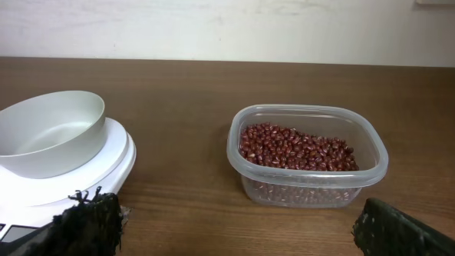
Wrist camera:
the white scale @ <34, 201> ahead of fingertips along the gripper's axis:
118 millimeters
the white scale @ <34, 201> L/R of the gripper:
Left
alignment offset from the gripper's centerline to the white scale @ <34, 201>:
211 millimeters to the left; 109 millimeters down
